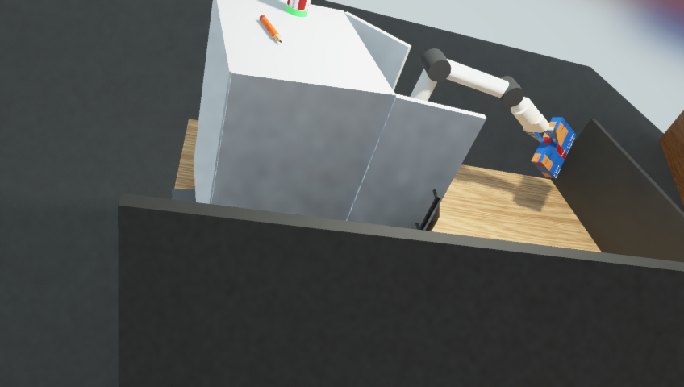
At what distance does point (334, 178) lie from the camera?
42.08 inches

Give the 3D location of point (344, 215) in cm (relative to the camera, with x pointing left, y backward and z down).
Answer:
(-0.5, -115.8, 5.3)

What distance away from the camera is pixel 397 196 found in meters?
1.12

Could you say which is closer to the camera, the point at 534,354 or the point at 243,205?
the point at 534,354

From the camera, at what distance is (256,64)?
35.06 inches

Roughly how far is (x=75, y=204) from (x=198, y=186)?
4.199 ft

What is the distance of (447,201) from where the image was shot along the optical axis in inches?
65.33

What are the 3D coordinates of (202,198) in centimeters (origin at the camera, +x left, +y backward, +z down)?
(33.9, -117.5, 1.3)

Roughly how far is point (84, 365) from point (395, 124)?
1.43 meters

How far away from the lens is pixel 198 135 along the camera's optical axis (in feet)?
4.35

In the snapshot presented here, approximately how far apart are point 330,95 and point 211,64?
1.146ft

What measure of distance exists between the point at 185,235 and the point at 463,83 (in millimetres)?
1032

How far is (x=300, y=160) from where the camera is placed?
3.311 ft

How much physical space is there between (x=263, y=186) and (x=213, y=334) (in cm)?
39.7

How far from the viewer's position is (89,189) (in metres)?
2.31

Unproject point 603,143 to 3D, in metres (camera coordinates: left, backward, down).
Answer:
(-0.940, -1.746, -0.181)

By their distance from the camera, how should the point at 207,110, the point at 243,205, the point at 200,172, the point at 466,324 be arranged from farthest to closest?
the point at 200,172 → the point at 207,110 → the point at 243,205 → the point at 466,324

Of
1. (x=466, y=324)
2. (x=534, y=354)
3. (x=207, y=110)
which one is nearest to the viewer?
(x=466, y=324)

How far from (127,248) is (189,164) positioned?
35.07 inches

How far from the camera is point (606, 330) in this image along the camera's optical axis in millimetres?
836

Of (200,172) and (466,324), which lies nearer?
(466,324)

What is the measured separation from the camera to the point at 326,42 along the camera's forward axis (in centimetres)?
106.3

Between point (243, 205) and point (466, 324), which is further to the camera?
point (243, 205)
